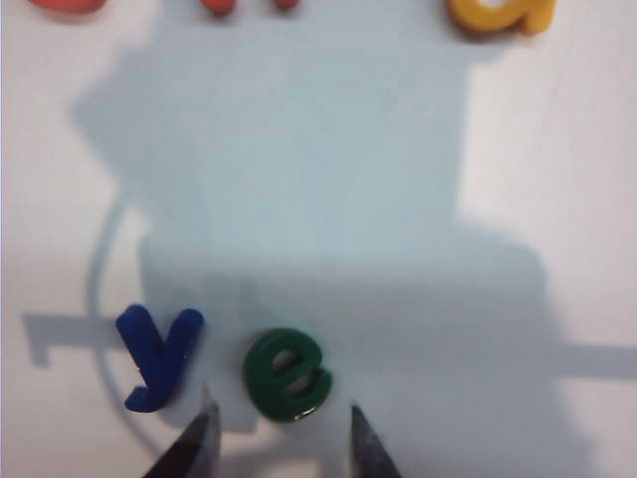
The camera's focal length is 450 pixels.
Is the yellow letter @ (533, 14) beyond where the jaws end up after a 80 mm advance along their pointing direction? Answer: no
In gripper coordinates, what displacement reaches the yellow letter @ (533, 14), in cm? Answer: right: 5.2, up: 7.2, forward: 4.3
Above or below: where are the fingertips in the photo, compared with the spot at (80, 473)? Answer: above
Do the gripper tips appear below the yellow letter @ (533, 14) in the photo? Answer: yes
